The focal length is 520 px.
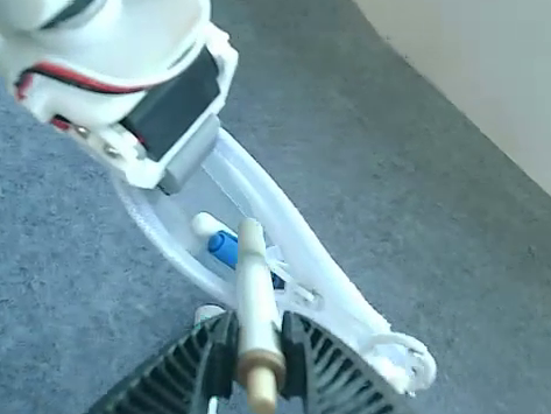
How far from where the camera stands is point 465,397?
13.54 inches

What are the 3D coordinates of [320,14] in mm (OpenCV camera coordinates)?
(57, -242, 671)

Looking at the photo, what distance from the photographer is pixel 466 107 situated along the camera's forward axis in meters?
0.571

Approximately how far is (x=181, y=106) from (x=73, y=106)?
0.095ft

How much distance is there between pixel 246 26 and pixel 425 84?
0.714 feet

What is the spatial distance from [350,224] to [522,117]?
222mm

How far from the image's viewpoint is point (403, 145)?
51.8cm

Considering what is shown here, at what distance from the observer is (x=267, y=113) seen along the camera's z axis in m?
0.516

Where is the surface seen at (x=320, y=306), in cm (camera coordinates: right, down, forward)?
(1.5, 3.3, 17.2)

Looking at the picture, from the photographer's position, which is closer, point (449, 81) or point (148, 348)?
point (148, 348)

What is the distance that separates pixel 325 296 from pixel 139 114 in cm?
8.2

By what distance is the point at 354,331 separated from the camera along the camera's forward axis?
0.545 ft

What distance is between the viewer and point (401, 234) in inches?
17.13

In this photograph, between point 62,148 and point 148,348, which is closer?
point 148,348

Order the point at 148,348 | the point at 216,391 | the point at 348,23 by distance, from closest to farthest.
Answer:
the point at 216,391 → the point at 148,348 → the point at 348,23

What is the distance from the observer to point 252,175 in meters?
0.184

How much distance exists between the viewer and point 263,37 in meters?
0.610
